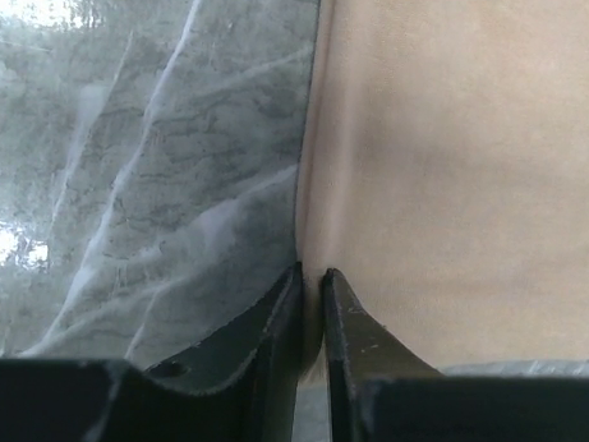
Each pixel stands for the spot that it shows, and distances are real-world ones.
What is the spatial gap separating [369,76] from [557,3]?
7.3 centimetres

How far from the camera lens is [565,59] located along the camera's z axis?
0.536ft

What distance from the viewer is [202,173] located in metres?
0.14

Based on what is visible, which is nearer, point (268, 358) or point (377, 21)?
point (268, 358)

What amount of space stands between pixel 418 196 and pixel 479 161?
0.083 feet

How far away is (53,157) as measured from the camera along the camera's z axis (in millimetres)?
123

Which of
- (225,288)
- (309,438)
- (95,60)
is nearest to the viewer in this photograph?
(95,60)

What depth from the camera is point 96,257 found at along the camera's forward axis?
13.2 centimetres

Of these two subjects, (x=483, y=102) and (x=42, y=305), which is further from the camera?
(x=483, y=102)

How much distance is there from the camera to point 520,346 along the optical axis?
0.638ft

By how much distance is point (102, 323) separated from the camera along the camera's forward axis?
0.450 ft

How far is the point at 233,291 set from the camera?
0.15 metres

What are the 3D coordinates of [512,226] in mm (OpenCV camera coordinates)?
(79, 2, 174)

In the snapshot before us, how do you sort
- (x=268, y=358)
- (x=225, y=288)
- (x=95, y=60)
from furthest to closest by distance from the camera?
(x=225, y=288) → (x=95, y=60) → (x=268, y=358)

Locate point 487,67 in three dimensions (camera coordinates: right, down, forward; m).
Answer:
(0.061, -0.049, 0.155)

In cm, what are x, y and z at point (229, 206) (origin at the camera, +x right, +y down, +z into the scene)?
(-1.8, -0.4, 14.1)

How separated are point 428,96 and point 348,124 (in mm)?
28

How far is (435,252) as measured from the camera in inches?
6.54

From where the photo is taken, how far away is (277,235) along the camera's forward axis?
14.8 cm

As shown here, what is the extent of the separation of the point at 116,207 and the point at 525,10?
0.14 metres

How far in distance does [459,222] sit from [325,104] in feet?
0.21

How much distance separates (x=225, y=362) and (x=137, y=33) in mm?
84

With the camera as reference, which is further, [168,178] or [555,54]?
[555,54]
